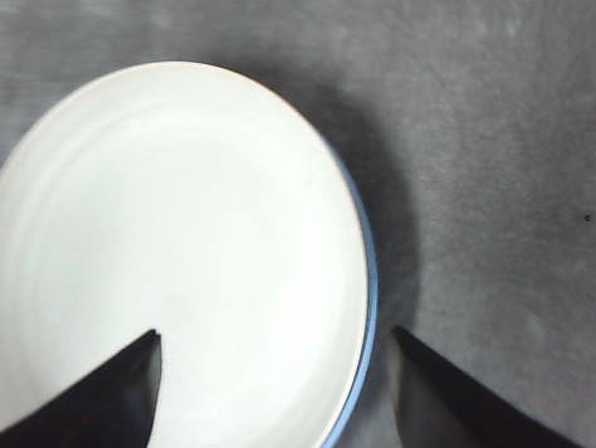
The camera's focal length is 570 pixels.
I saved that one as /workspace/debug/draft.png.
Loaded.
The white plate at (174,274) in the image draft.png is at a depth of 27 cm.
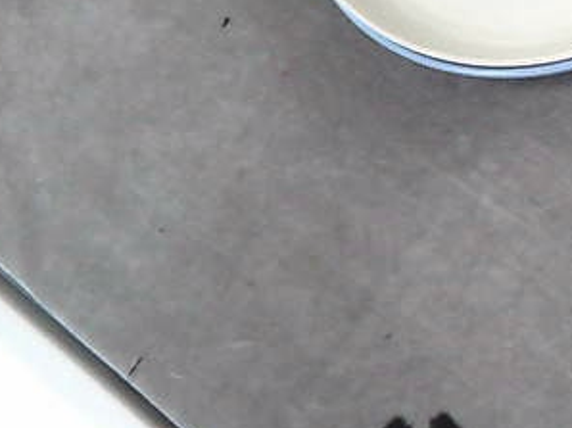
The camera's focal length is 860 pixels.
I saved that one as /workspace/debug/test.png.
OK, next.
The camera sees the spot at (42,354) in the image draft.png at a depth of 29 cm.
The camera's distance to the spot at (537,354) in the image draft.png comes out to 21 cm.
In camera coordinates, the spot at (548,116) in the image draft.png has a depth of 22 cm.
